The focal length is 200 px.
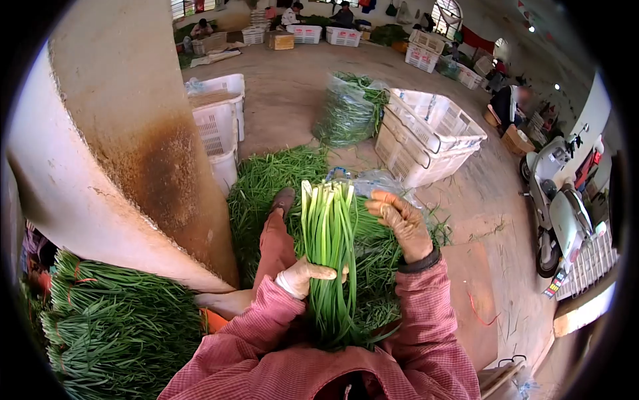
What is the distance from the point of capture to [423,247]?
26.0 centimetres

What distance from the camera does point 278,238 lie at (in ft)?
1.696

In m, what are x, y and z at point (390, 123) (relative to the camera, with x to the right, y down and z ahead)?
(0.446, -0.460, 1.069)

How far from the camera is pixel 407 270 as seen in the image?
0.272 metres

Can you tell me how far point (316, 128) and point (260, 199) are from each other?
674 millimetres

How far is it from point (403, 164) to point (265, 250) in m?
0.945

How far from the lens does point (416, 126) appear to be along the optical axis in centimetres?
88.4

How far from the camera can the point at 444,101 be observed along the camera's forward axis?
45.48 inches

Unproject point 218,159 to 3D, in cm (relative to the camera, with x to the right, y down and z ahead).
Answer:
(-37.6, -16.8, 72.8)

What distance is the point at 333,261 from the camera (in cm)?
30.3

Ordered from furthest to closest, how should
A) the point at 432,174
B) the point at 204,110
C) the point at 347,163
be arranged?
the point at 347,163
the point at 432,174
the point at 204,110

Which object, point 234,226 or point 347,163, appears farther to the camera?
point 347,163

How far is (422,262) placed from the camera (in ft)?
0.846

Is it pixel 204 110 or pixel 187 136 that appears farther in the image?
pixel 204 110

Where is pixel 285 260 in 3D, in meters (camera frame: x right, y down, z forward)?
(-0.073, 0.146, 0.501)

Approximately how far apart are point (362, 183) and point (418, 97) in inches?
29.64

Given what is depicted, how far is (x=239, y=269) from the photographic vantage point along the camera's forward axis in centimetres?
79.8

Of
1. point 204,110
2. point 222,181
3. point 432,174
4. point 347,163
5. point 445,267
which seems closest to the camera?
point 445,267

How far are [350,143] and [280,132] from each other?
480mm

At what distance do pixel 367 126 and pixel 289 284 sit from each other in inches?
45.55

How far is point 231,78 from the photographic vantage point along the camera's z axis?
127.2cm

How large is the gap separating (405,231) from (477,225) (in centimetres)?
138.7

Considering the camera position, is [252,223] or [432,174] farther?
[432,174]
